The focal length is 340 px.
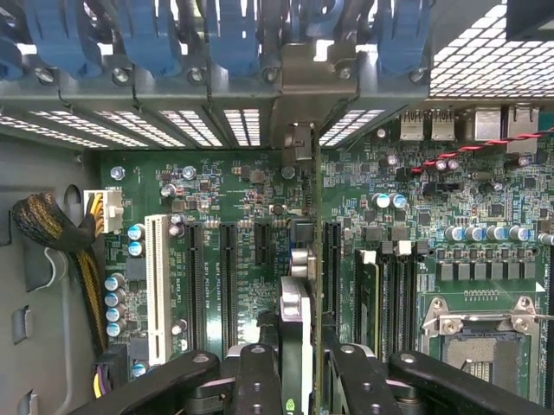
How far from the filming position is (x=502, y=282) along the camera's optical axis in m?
0.210

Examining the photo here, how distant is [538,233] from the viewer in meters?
0.210

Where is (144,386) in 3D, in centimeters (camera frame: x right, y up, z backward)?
(-3.3, -4.3, -8.4)

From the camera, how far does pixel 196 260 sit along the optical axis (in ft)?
0.658

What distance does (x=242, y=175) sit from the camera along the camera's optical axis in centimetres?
20.1

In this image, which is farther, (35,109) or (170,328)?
(170,328)

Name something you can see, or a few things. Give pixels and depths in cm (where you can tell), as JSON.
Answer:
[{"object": "blue clips", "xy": [234, 40], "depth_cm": 8.0}, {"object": "braided cable", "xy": [52, 228]}, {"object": "green main board", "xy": [252, 225], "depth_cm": 20.4}, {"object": "gpu", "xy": [296, 324], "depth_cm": 12.1}]

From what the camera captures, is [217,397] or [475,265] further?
[475,265]

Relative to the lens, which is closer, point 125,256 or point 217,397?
point 217,397

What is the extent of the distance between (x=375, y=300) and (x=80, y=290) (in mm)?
165

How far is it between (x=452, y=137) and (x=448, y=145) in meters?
0.012

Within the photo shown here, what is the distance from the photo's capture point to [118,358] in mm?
192

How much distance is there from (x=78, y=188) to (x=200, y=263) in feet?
0.260

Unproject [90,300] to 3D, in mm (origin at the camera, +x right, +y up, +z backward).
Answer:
(-105, -50, -191)

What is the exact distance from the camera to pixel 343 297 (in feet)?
0.677

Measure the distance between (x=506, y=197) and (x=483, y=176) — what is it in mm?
21

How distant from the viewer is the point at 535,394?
0.214 metres

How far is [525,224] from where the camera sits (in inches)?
8.23
